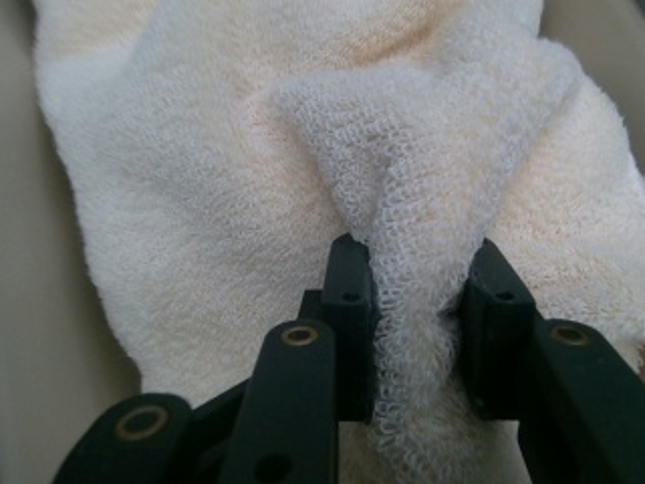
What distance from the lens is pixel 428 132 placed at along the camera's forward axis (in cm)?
8.7

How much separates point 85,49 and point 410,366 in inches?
5.66

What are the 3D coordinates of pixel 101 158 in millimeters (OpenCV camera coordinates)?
(-55, -21, 116)

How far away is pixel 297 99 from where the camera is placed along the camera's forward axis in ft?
0.340

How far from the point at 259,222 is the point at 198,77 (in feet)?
0.129

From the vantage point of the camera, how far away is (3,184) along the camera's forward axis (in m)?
0.104

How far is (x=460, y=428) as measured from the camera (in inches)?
3.08

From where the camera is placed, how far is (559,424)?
0.057 m

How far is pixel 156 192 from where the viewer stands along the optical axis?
11.3 centimetres

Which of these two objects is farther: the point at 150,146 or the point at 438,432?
the point at 150,146

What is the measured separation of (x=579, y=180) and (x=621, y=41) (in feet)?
0.251

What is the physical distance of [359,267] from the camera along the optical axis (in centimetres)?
8.5

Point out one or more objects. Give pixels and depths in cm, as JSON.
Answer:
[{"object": "towel", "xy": [371, 172], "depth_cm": 9.1}]

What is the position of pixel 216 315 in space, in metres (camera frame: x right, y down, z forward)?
(-0.025, 0.018, 0.109)

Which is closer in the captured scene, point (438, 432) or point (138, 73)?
point (438, 432)

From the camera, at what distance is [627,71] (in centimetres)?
13.2

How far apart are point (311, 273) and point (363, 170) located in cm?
2.9
